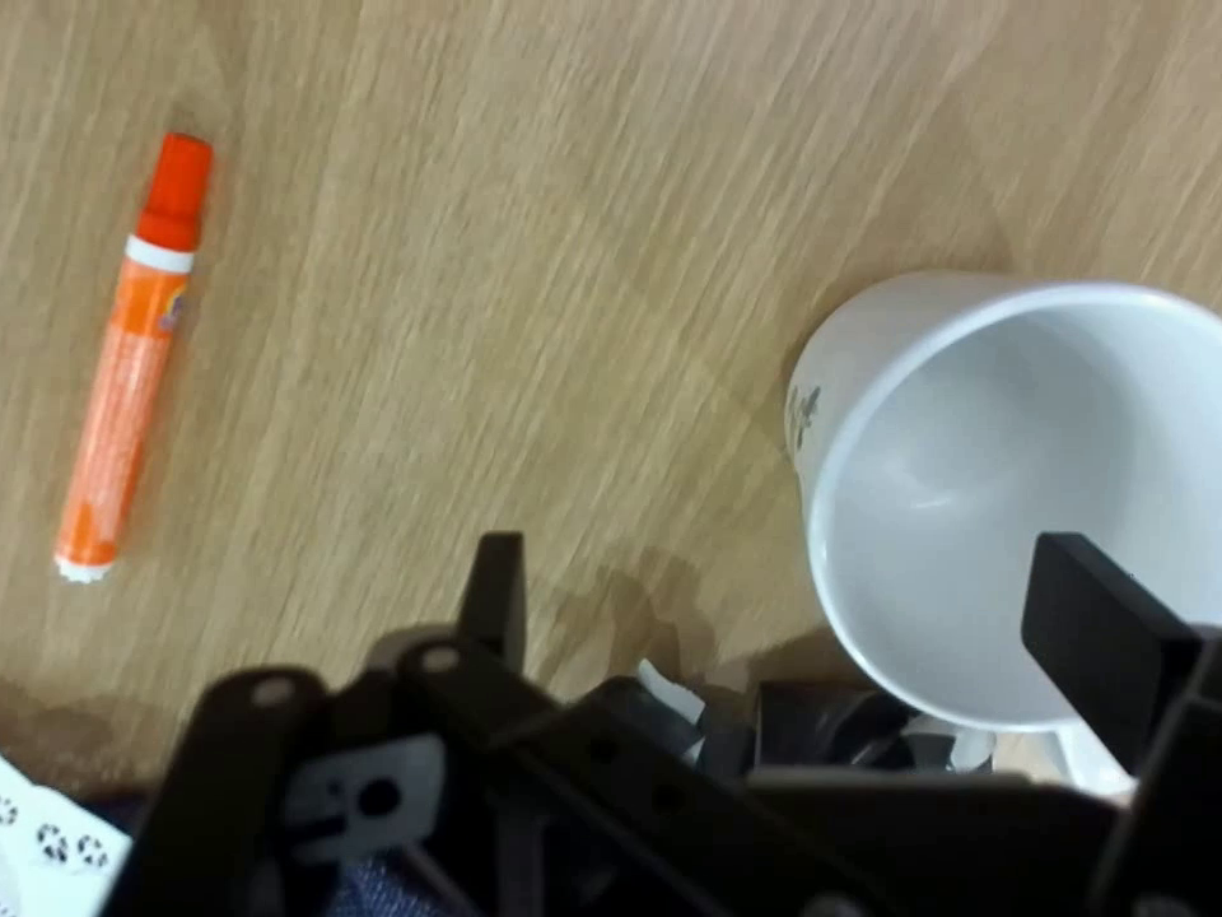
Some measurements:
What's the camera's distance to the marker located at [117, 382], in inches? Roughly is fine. Around 10 inches.
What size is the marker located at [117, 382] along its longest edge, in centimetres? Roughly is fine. Around 13 centimetres.
